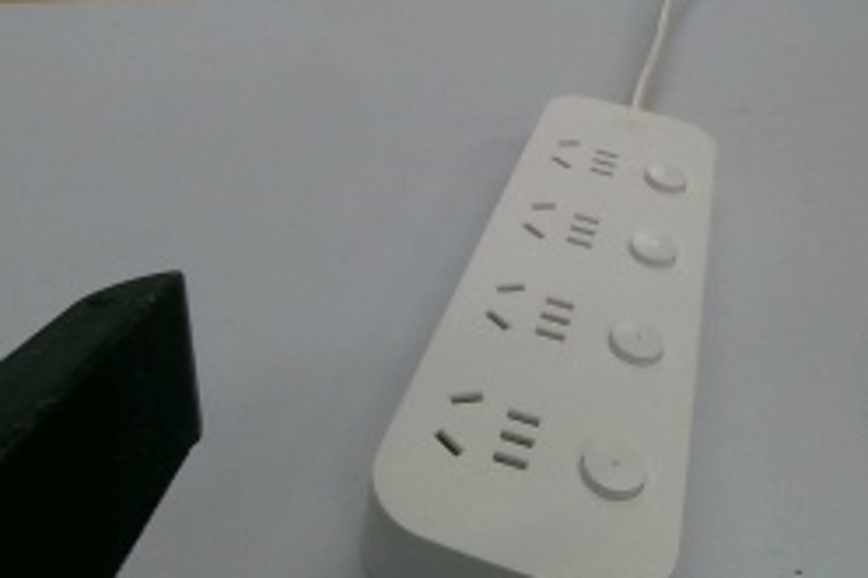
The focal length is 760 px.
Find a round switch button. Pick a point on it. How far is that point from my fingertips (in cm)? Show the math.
Where the fingertips would meet: pixel (520, 306), depth: about 11.4 cm
Round switch button: pixel (610, 467), depth: about 17.0 cm
Ahead = object depth - fingertip depth = 17.0 - 11.4 = 5.6 cm
Right of the fingertips: about 2.5 cm
Down from the fingertips: about 4.0 cm
Total distance = sqrt(ahead^2 + right^2 + down^2) = sqrt(5.6^2 + 2.5^2 + 4.0^2) = 7.3 cm
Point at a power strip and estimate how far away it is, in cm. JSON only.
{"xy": [530, 471], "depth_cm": 17.0}
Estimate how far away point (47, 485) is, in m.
0.067
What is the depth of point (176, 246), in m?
0.258
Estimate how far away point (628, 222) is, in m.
0.244
